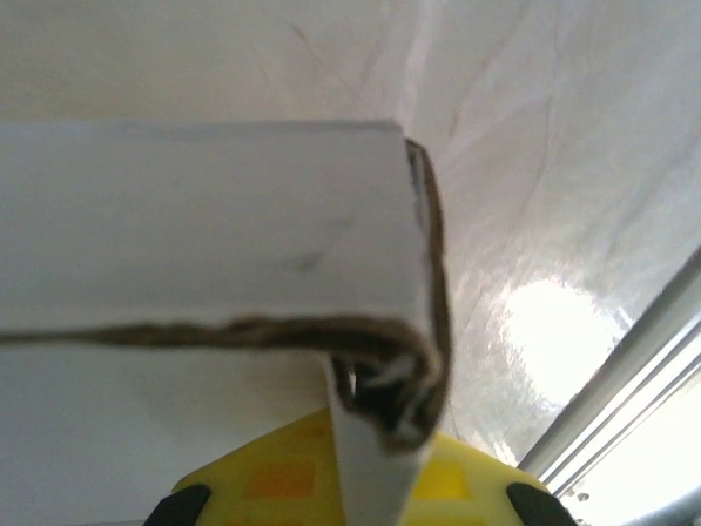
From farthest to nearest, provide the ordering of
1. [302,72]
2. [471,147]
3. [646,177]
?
1. [646,177]
2. [471,147]
3. [302,72]

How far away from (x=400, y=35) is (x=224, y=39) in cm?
3.3

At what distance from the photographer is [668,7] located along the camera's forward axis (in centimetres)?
10.1

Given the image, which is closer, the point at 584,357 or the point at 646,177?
the point at 646,177

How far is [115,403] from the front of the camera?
0.450 feet

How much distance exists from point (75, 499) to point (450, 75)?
179mm

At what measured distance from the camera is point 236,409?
0.153 meters

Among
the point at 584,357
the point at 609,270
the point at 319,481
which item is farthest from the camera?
the point at 584,357

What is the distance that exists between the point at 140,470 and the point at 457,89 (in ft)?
0.514

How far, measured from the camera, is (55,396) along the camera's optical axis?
5.09 inches

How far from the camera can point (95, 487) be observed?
0.157m

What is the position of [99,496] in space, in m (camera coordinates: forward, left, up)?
(0.160, 0.088, -0.082)

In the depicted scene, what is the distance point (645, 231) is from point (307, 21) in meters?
0.139

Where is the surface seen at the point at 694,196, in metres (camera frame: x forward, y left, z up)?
(0.154, -0.116, 0.022)

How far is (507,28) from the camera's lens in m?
0.093

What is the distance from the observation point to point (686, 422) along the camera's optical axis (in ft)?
1.158

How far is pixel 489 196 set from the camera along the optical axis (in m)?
0.124

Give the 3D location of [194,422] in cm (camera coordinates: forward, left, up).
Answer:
(15.1, 5.1, -5.2)

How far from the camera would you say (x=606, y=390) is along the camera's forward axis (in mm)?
254

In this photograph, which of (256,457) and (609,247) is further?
(609,247)

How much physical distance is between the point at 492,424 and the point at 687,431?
0.820ft

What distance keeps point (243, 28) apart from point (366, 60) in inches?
0.95

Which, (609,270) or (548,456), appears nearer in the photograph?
(609,270)
